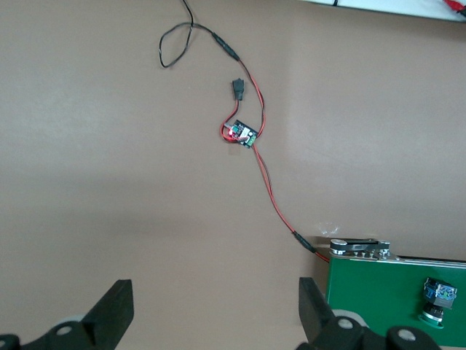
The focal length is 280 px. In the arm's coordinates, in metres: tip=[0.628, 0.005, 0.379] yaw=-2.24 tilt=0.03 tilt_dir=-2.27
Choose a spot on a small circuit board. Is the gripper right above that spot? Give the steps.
Small circuit board: pixel (240, 133)
Spot straight below the gripper: (224, 192)
Gap right in the picture ~ 0.032 m
Gap up in the picture ~ 0.112 m
Picture right, in the arm's axes = (cos(yaw), sin(yaw)) = (cos(-2.24), sin(-2.24)) = (-0.620, -0.784)
Picture up, in the arm's axes = (-sin(yaw), cos(yaw)) = (0.784, -0.620)
Move = gap right * picture right + gap up * picture up = 0.032 * (-0.620, -0.784) + 0.112 * (0.784, -0.620) = (0.068, -0.095) m
New position = tip + move = (0.628, 0.005) + (0.068, -0.095) = (0.696, -0.090) m
Length of the move = sqrt(0.068**2 + (-0.095)**2) = 0.117 m
Lined up (within 0.02 m)? 0.117 >= 0.02, so no
